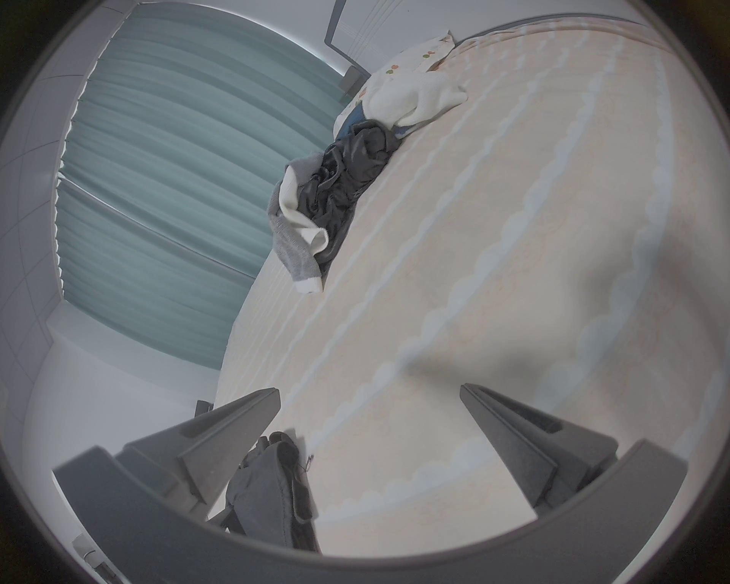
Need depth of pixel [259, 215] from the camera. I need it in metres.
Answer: 1.343
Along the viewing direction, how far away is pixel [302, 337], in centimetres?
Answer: 28.2
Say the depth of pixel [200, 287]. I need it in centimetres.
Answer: 149.5
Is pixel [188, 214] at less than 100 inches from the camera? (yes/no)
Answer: Yes
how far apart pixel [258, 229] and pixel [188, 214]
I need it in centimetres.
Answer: 58.7
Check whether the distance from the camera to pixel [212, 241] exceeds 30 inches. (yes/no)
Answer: Yes
